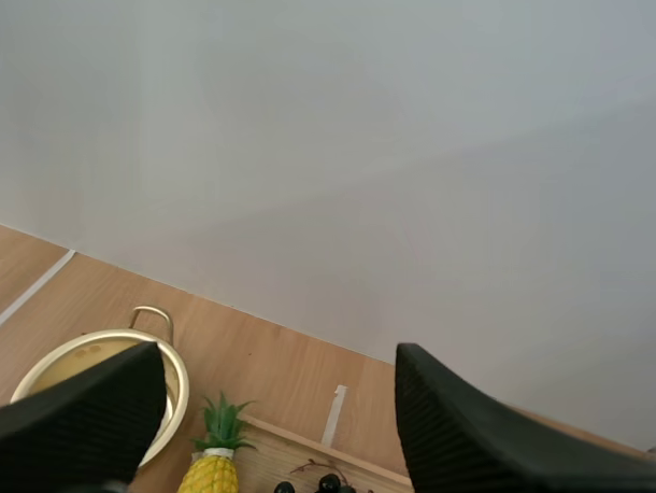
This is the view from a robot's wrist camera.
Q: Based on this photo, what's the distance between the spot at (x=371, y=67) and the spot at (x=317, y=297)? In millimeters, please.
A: About 297 millimeters apart.
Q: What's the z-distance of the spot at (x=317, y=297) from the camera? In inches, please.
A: Estimated at 21.2 inches.
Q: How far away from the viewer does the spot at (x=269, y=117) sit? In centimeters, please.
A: Its depth is about 38.8 centimeters.
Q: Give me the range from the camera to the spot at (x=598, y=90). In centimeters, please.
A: It's roughly 29.9 centimeters from the lens.
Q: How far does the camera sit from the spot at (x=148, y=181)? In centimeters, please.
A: That's 48.8 centimeters.
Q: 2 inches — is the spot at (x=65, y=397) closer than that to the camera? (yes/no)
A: No.
